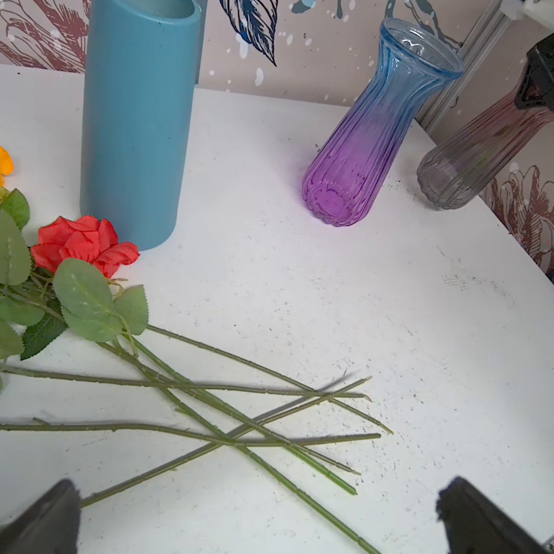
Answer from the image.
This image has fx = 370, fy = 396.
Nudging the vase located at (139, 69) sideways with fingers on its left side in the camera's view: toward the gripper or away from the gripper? toward the gripper
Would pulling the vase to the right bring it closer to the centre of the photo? yes
